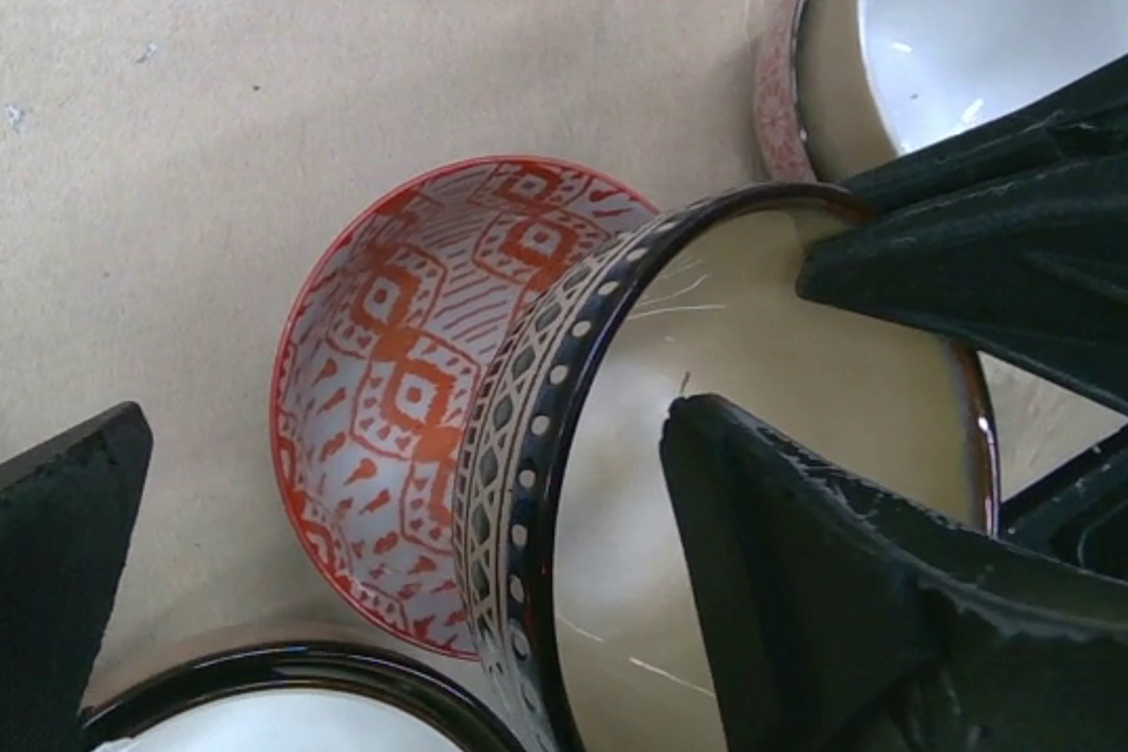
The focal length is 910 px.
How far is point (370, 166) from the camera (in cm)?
25.9
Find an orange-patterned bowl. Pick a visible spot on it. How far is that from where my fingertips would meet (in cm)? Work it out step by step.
Where the fingertips would meet: at (422, 418), depth ≈ 14.8 cm
Orange-patterned bowl: at (446, 257), depth ≈ 23.4 cm
Forward = object depth − fingertip depth = 23.4 − 14.8 = 8.6 cm
Right of the fingertips ≈ 0.2 cm
Down from the fingertips ≈ -2.7 cm
Straight-line distance = √(forward² + right² + down²) = √(8.6² + 0.2² + (-2.7)²) = 9.0 cm
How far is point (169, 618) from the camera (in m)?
0.233
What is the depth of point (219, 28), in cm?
24.8
